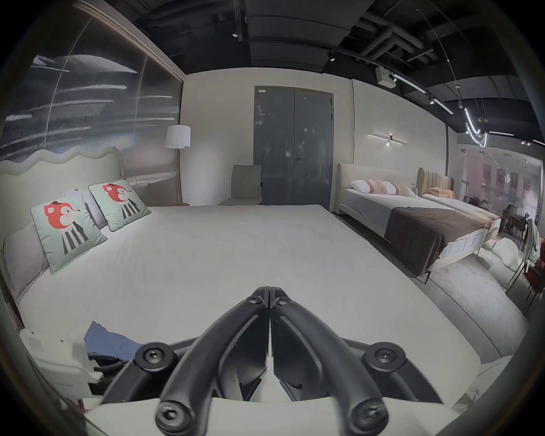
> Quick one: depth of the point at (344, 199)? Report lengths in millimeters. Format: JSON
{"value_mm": 2706}
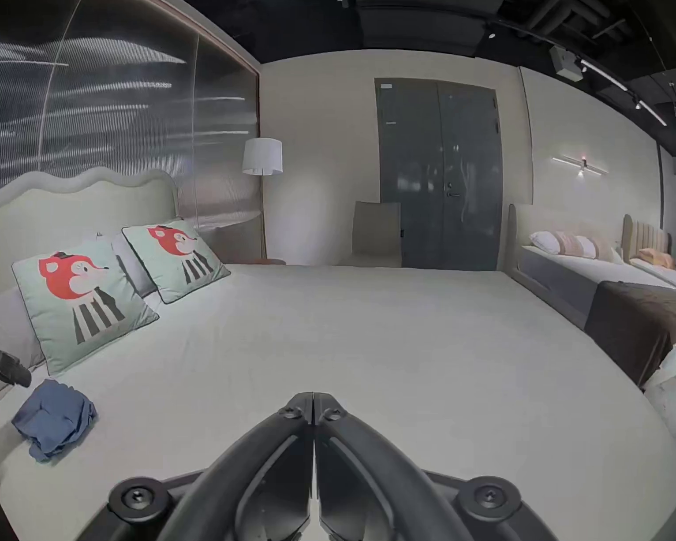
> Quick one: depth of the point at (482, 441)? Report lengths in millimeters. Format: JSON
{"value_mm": 286}
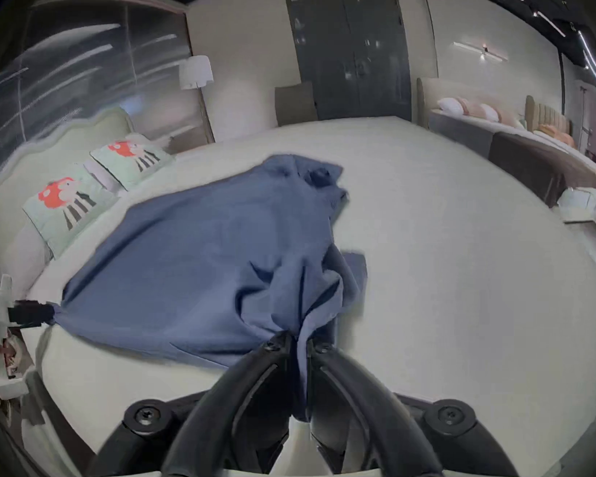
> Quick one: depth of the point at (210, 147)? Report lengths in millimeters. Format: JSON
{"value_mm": 1148}
